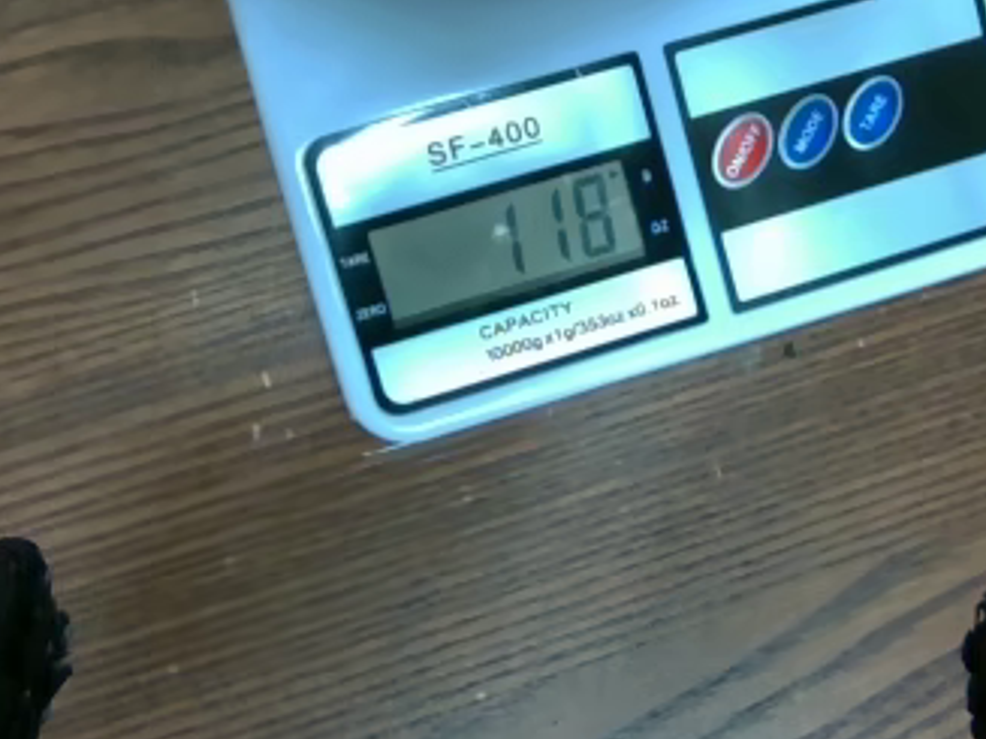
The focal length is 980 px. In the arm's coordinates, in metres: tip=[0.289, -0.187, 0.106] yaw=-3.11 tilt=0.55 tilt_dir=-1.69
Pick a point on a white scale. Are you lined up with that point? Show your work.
White scale: at (634, 161)
Spot straight below the gripper: (485, 456)
Error right in the image ~ 0.028 m
Error up in the image ~ 0.061 m
Image right, in the arm's axes = (cos(yaw), sin(yaw)) = (cos(-3.11), sin(-3.11)) = (-1.000, -0.032)
Image up, in the arm's axes = (-sin(yaw), cos(yaw)) = (0.032, -1.000)
Move = error right * image right + error up * image up = 0.028 * (-1.000, -0.032) + 0.061 * (0.032, -1.000) = (-0.026, -0.062) m
Target = tip + move = (0.289, -0.187) + (-0.026, -0.062) = (0.263, -0.249) m
Distance to move = sqrt((-0.026)**2 + (-0.062)**2) = 0.067 m
Lined up (within 0.02 m)? 0.067 >= 0.02, so no
